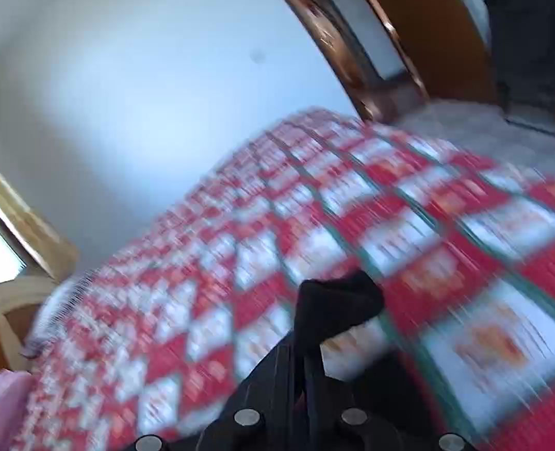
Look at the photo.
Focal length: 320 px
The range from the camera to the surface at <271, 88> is 2289 mm.
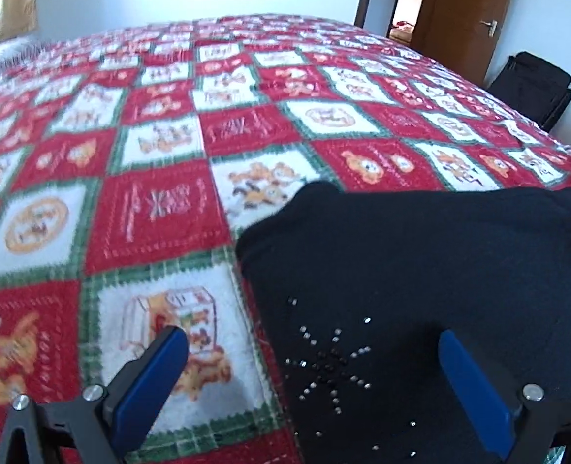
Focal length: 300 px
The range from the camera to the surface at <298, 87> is 359 mm.
